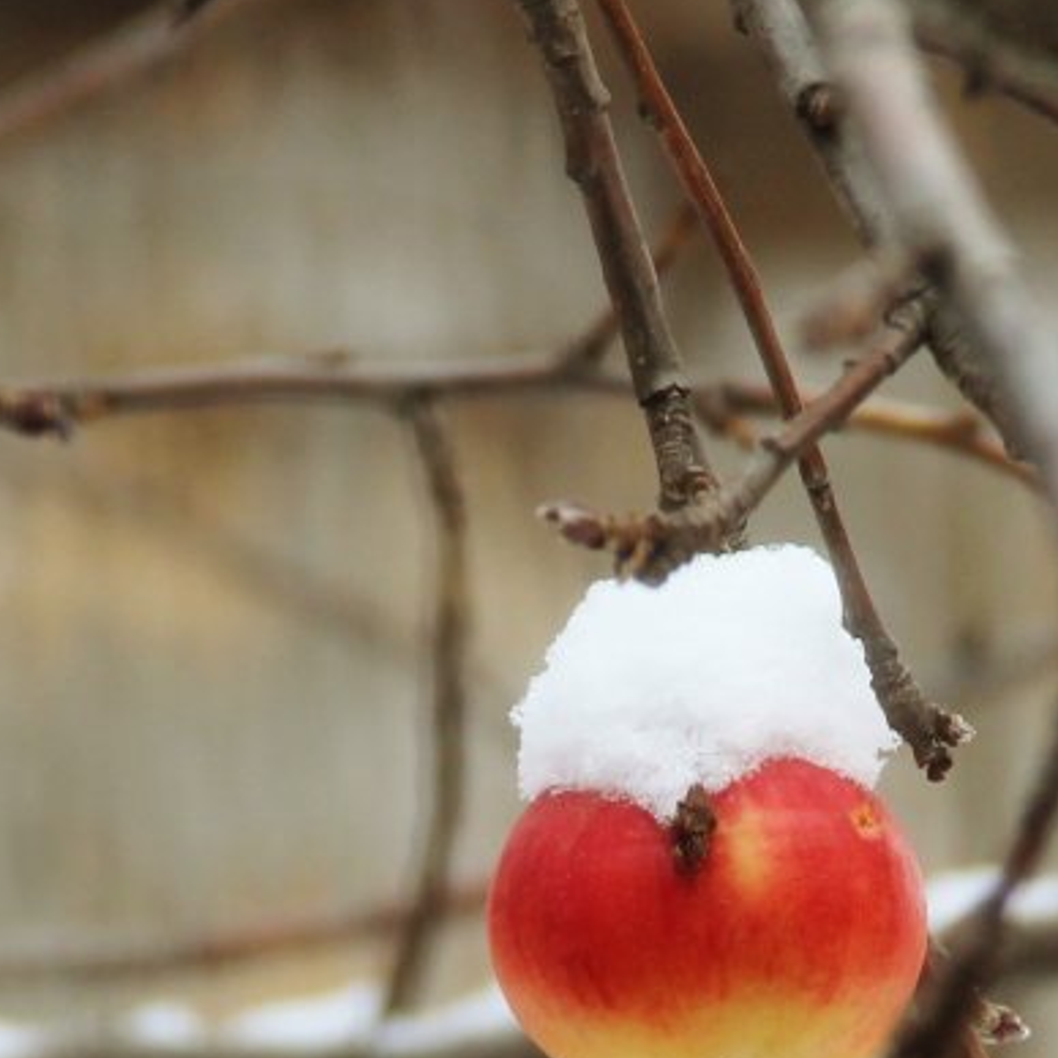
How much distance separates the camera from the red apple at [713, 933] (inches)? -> Approximately 20.9 inches.
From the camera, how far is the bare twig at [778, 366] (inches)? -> Approximately 21.4 inches.
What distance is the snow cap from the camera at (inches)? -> Approximately 21.0 inches.
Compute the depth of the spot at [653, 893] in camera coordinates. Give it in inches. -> Approximately 20.9 inches.
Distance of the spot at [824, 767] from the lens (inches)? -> Approximately 21.5 inches.
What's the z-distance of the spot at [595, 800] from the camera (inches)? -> Approximately 21.1 inches.
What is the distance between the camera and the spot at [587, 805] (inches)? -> Approximately 21.0 inches.
